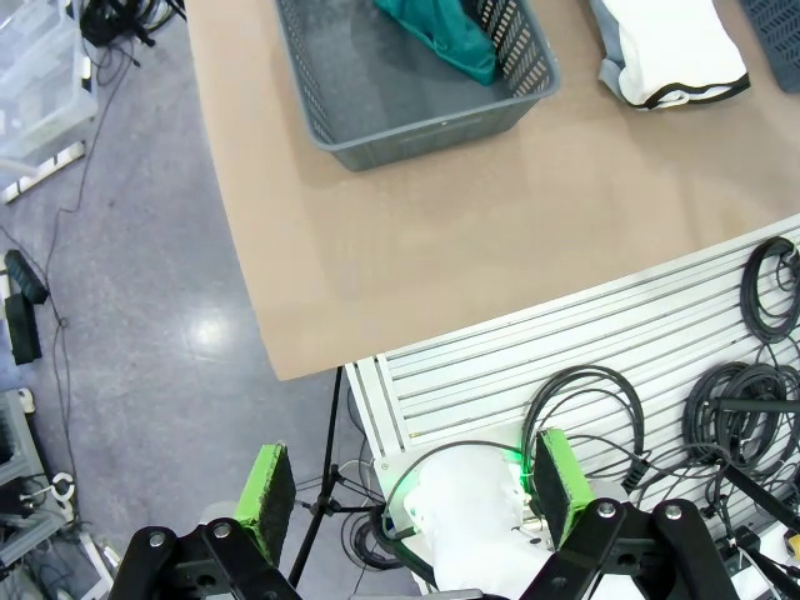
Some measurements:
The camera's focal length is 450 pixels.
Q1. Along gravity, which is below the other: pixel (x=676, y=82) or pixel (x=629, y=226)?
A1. Pixel (x=629, y=226) is lower.

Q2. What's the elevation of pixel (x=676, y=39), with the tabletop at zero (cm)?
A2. It's 5.9 cm up.

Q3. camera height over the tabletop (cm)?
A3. The camera is at 48.0 cm.

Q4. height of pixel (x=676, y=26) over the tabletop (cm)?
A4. Its height is 5.5 cm.

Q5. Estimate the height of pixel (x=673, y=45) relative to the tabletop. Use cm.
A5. It's 6.1 cm up.

